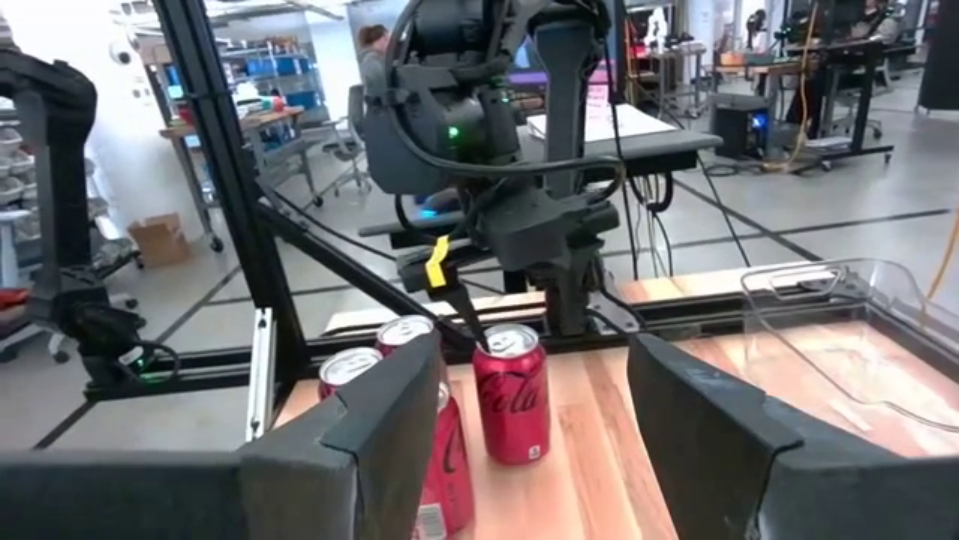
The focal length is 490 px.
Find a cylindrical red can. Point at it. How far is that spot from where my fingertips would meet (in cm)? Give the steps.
Where the fingertips would meet: at (533, 357), depth ≈ 10.9 cm
Cylindrical red can: at (511, 393), depth ≈ 41.7 cm
Ahead = object depth - fingertip depth = 41.7 - 10.9 = 30.8 cm
Right of the fingertips ≈ 1.1 cm
Down from the fingertips ≈ 8.4 cm
Straight-line distance = sqrt(ahead^2 + right^2 + down^2) = sqrt(30.8^2 + 1.1^2 + 8.4^2) = 31.9 cm
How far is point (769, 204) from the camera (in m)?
3.433
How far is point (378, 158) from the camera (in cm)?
32.2
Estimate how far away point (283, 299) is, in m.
0.592
